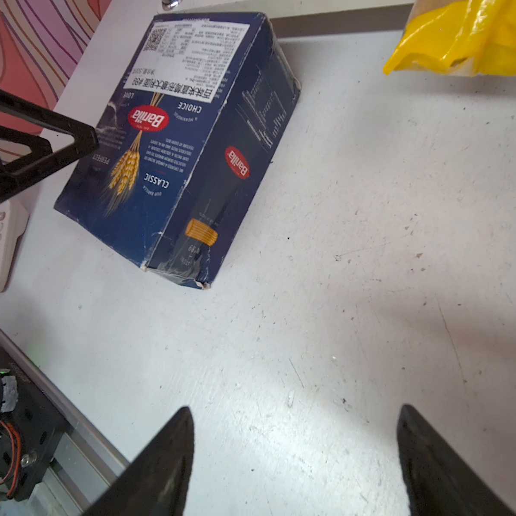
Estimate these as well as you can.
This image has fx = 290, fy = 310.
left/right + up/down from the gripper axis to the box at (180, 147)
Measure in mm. Shift 85 mm left and 60 mm up.
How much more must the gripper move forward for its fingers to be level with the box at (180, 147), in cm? Looks like 16.1 cm.
